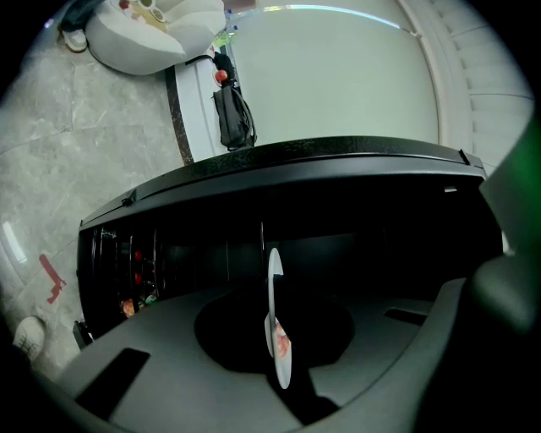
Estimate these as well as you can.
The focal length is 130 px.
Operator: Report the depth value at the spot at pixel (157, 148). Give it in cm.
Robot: 57.6
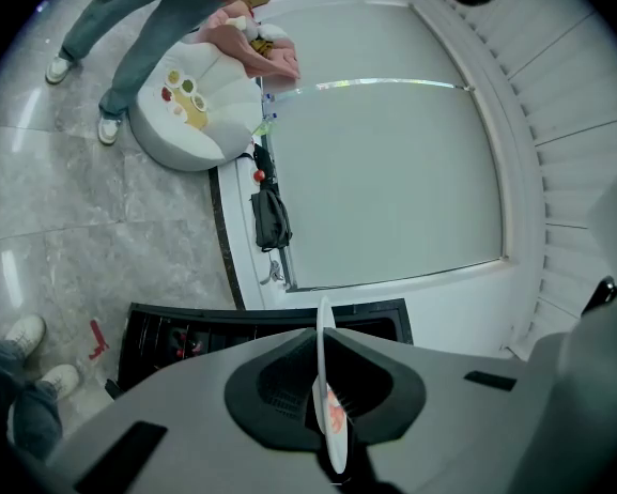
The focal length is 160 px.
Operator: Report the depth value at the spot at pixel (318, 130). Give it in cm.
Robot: 114.4
